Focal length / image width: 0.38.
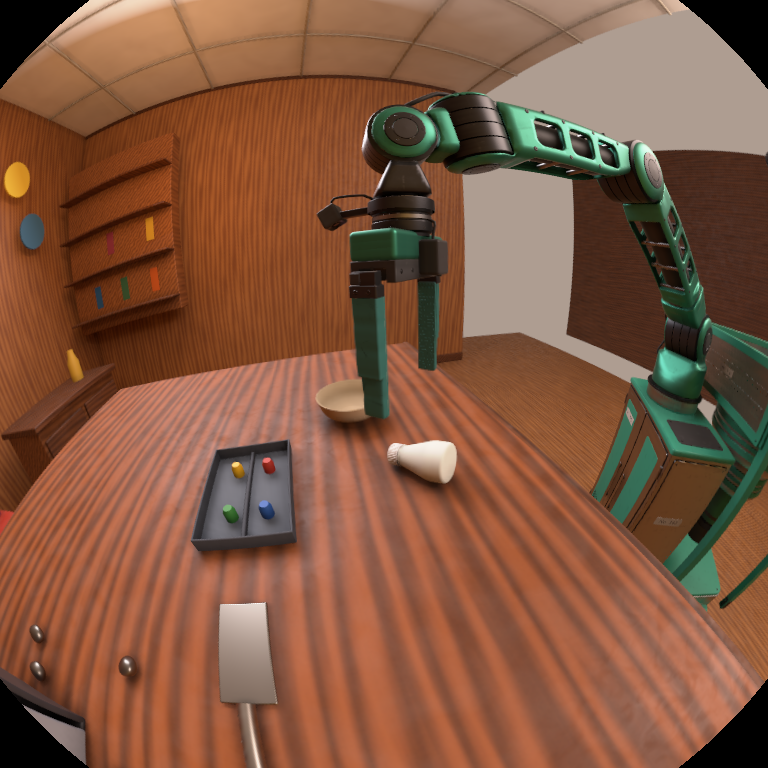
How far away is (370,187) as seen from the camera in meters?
2.096

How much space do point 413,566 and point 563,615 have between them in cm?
16.8

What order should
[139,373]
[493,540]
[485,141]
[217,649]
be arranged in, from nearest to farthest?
[217,649]
[485,141]
[493,540]
[139,373]

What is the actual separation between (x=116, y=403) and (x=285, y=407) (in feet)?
2.015

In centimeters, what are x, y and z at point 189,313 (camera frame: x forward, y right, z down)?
(207.9, -167.8, -60.8)

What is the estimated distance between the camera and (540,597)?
0.205 metres

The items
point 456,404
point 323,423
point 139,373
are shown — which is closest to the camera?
point 323,423

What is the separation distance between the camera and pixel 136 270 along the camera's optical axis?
1.528 m

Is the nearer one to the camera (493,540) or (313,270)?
(493,540)

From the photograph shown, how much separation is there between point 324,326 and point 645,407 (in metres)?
2.358

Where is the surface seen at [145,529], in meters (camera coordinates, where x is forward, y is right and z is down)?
(0.273, -0.331, 0.202)

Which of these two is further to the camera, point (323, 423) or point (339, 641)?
point (323, 423)

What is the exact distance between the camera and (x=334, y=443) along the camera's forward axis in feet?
1.551

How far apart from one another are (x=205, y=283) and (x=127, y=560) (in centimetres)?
240.7

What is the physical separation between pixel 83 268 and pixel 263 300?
171.5 centimetres

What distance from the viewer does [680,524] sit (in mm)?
373

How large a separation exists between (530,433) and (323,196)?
2.399 m

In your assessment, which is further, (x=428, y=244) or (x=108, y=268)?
(x=108, y=268)

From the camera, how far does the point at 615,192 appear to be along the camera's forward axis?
0.294 meters

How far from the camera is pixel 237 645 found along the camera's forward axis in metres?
0.165

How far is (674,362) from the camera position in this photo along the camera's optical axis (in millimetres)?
467

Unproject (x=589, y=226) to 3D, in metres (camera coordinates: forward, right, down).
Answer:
(2.983, 2.908, -2.229)

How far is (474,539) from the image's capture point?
287 mm
